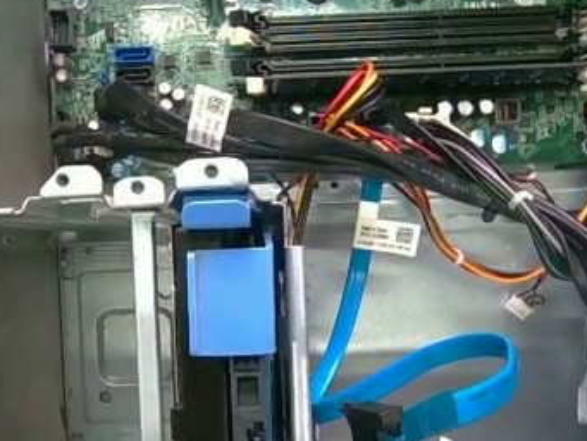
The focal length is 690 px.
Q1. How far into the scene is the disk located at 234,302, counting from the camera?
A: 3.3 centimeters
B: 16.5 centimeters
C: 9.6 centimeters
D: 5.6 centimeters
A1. B

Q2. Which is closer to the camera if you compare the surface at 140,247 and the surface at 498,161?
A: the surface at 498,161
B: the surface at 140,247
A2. B

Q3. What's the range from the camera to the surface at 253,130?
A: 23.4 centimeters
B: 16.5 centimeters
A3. A

